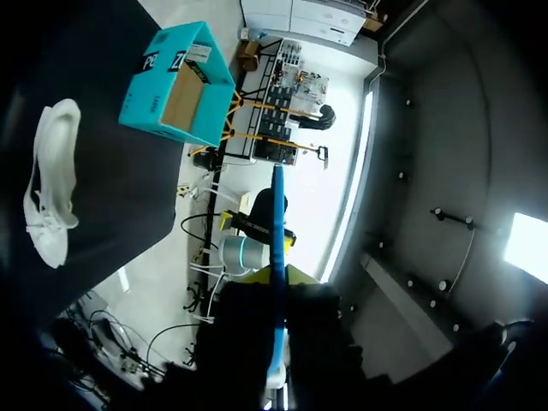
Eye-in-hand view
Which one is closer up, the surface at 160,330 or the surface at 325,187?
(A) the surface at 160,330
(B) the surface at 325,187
(A)

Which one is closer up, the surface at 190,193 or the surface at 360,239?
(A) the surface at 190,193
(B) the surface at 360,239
(A)

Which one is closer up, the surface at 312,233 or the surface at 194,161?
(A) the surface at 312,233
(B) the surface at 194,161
(B)

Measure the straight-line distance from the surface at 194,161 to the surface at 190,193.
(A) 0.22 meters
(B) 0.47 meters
(B)

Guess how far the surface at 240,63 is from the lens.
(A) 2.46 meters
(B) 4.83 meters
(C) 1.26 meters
(A)

